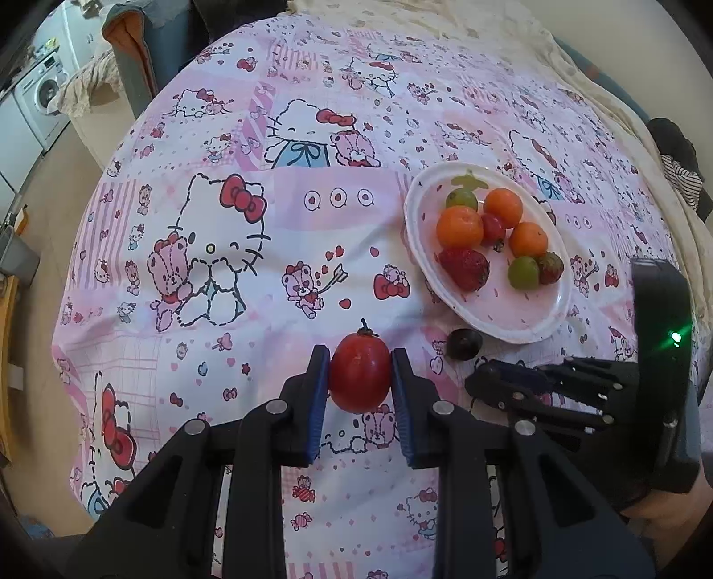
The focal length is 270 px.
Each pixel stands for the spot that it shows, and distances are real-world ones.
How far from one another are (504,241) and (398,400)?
0.767 feet

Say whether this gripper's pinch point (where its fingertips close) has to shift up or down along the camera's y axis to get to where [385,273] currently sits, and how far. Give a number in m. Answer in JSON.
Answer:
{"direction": "up", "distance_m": 0.045}

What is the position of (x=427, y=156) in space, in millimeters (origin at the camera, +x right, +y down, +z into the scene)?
(75, -140, 269)

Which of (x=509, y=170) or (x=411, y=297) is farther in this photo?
(x=509, y=170)

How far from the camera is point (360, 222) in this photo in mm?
222

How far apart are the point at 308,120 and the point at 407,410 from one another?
0.295 m

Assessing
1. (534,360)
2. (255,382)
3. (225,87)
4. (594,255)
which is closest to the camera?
(255,382)

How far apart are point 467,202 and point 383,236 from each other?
0.306 ft

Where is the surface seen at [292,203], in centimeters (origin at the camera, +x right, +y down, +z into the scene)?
(-5.4, -6.8, 21.4)

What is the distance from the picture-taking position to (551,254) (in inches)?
8.80

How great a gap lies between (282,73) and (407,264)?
314 mm

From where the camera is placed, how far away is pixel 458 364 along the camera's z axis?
0.647ft

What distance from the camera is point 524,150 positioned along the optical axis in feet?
1.043

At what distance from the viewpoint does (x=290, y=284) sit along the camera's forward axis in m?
0.203

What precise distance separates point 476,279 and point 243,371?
0.609ft

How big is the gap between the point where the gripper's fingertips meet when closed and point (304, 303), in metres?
0.079

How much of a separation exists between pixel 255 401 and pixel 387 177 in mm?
212

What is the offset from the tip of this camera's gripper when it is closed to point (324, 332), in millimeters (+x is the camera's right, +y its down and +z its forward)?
(-22, -4, 50)

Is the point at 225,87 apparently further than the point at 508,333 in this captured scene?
Yes

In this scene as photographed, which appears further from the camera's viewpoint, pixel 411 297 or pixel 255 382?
pixel 411 297

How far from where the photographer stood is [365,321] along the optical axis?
189mm

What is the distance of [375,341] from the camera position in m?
0.120

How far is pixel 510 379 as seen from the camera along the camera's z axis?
0.168m

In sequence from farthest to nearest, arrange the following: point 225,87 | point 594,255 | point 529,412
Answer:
point 594,255 > point 225,87 > point 529,412

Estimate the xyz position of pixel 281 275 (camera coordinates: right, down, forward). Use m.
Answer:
(-0.058, -0.008, 0.204)

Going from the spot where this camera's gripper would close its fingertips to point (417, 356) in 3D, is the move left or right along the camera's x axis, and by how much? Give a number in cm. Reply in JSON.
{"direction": "right", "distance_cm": 4.3}

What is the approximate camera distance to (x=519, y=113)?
0.367 meters
